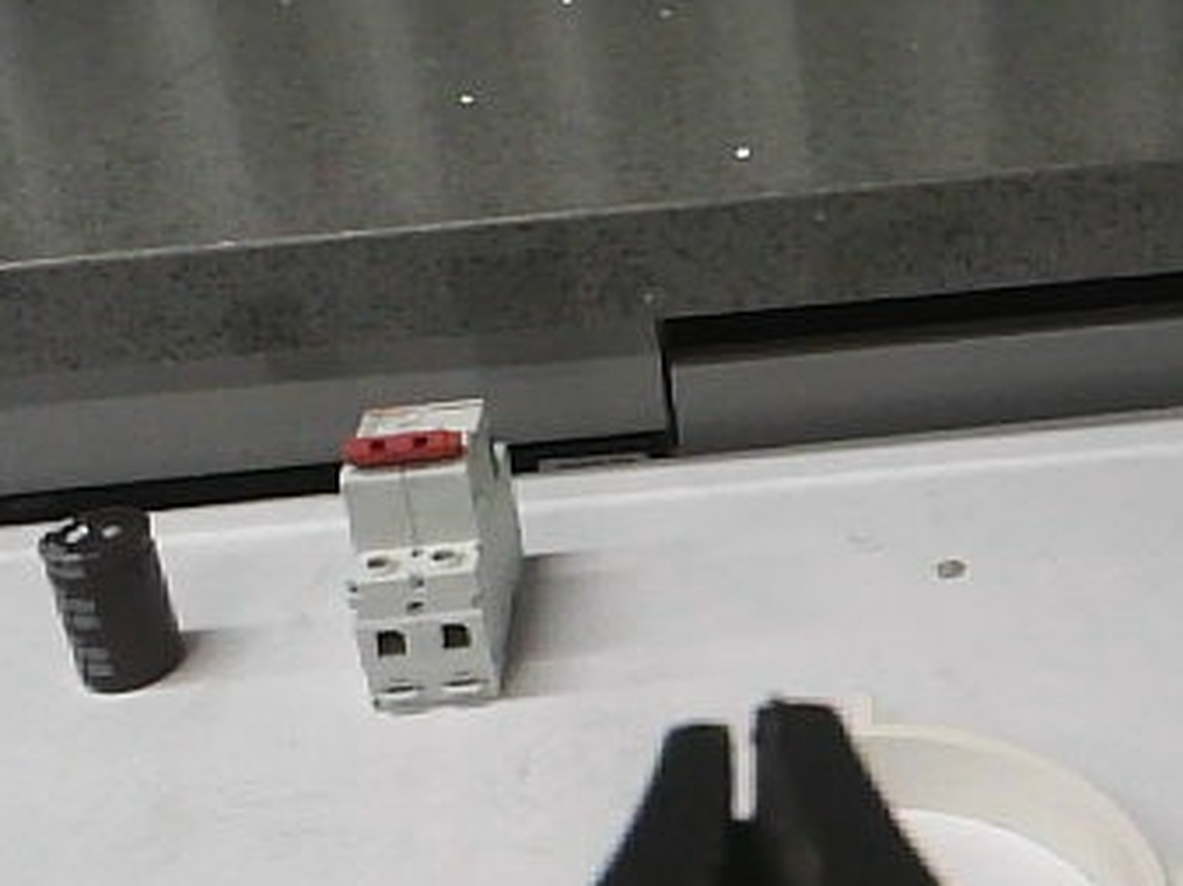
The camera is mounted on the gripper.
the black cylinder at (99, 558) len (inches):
2.0
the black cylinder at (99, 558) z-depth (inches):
19.1
